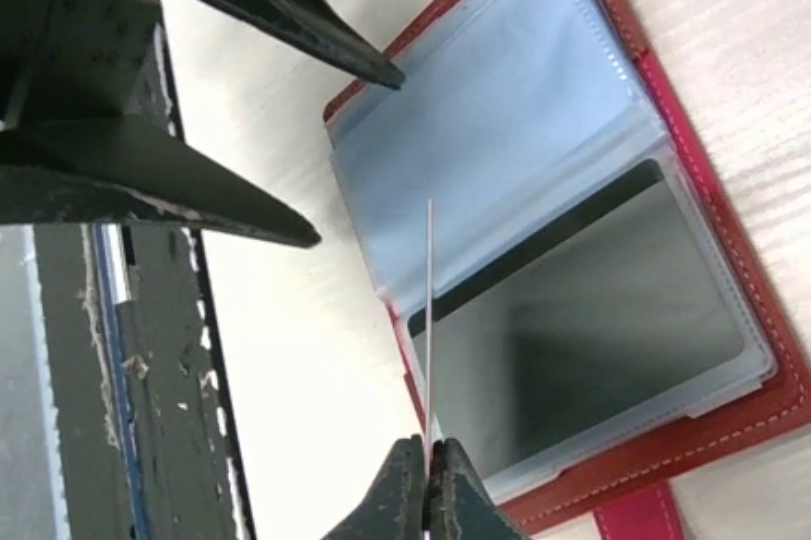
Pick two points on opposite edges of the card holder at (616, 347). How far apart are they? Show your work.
Real span ≈ 9.8 cm
Edge pixels: (390, 310), (697, 156)
Span in pixels = √((697 − 390)² + (310 − 156)²) = 343 px
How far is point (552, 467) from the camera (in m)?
0.204
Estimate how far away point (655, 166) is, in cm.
19.3
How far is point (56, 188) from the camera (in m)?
0.208
